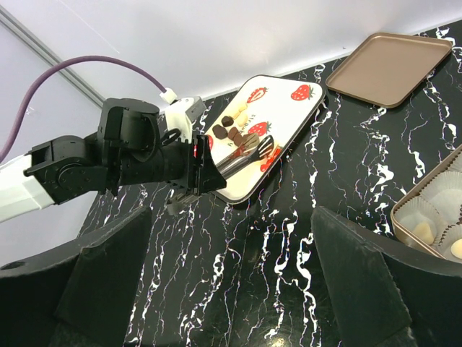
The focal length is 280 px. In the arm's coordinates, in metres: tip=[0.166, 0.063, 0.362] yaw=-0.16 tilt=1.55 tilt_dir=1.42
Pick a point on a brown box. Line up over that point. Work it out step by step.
Brown box: pixel (403, 234)
Going straight down, the gripper lands at: (358, 328)
Gap right in the picture ≈ 0.095 m
Gap up in the picture ≈ 0.100 m
Picture right, in the arm's axes = (cos(yaw), sin(yaw)) = (cos(-0.16), sin(-0.16)) = (0.987, -0.159)
Picture up, in the arm's axes = (-sin(yaw), cos(yaw)) = (0.159, 0.987)
Move = gap right · picture right + gap up · picture up = 0.095 · (0.987, -0.159) + 0.100 · (0.159, 0.987) = (0.110, 0.084) m
Target = tip + move = (0.166, 0.063) + (0.110, 0.084) = (0.276, 0.147) m
Distance to move = √(0.110² + 0.084²) = 0.138 m
Lined up to begin with (within 0.02 m)? 0.138 ≥ 0.02, so no
